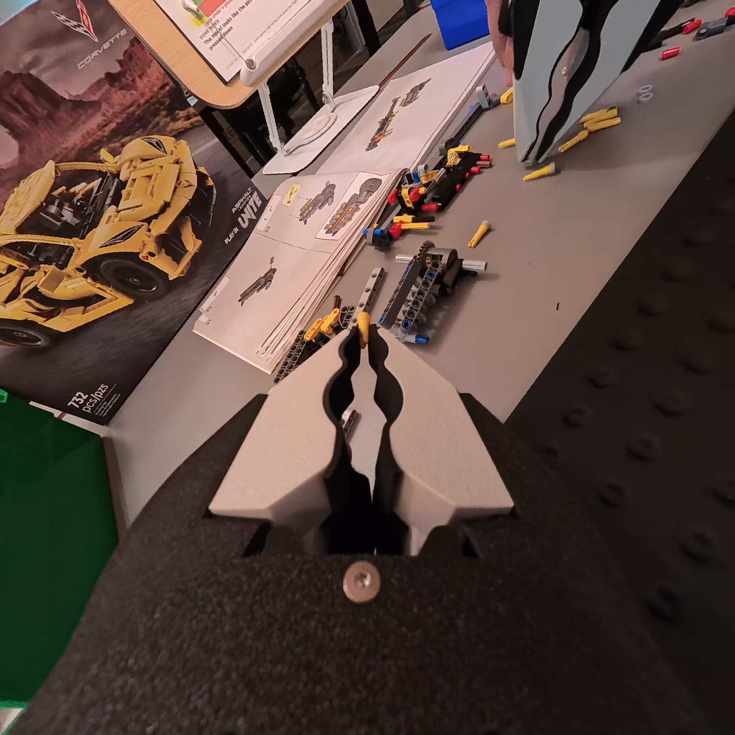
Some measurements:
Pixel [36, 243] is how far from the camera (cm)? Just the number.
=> 30
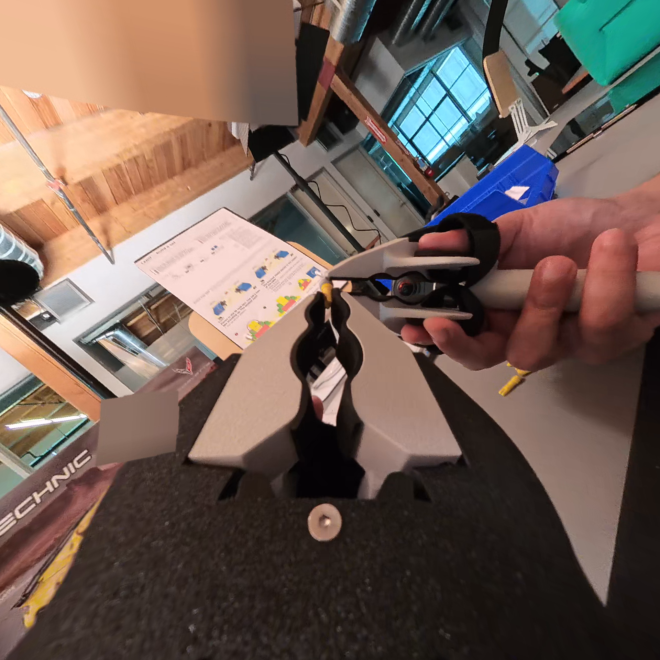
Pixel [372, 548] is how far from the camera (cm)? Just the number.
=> 5
